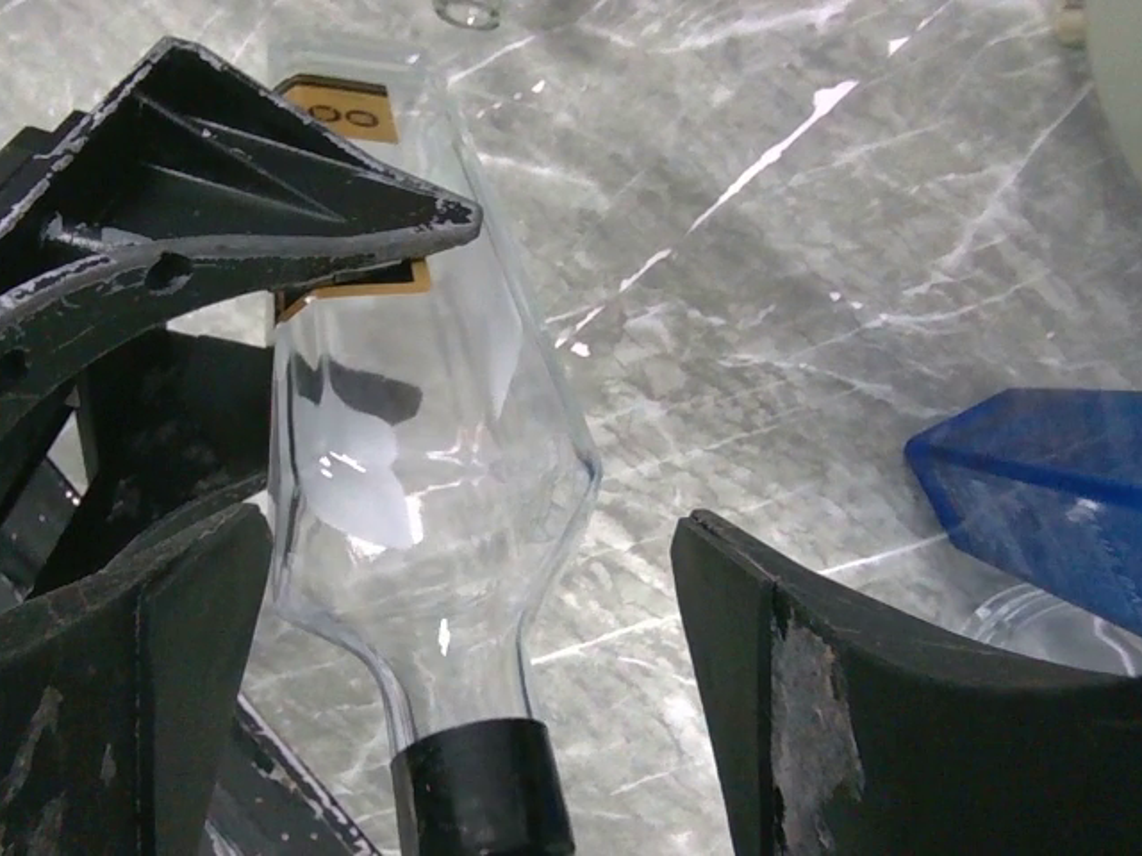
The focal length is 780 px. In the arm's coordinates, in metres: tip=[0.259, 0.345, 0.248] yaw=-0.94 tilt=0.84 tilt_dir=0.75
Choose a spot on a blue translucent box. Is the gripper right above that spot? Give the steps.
Blue translucent box: at (1084, 482)
Spot straight below the gripper: (471, 521)
Offset right in the image ~ 0.167 m
Offset up in the image ~ -0.002 m
Image right, in the arm's axes = (cos(yaw), sin(yaw)) = (cos(-0.94), sin(-0.94)) = (0.590, -0.808)
Image up, in the arm's axes = (-sin(yaw), cos(yaw)) = (0.808, 0.590)
Move = offset right * image right + offset up * image up = 0.167 * (0.590, -0.808) + (-0.002) * (0.808, 0.590) = (0.097, -0.136) m
Target = tip + move = (0.259, 0.345) + (0.097, -0.136) = (0.356, 0.209) m
Length of the move = sqrt(0.097**2 + (-0.136)**2) = 0.167 m
Lined up (within 0.02 m)? 0.167 >= 0.02, so no
